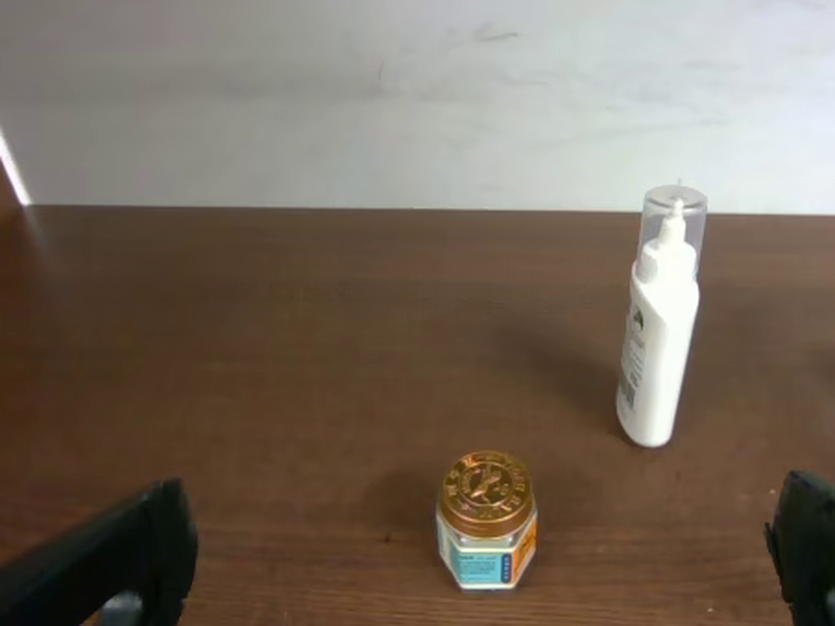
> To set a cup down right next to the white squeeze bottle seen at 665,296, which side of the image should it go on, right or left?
right
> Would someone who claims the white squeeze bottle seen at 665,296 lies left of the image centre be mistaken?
yes
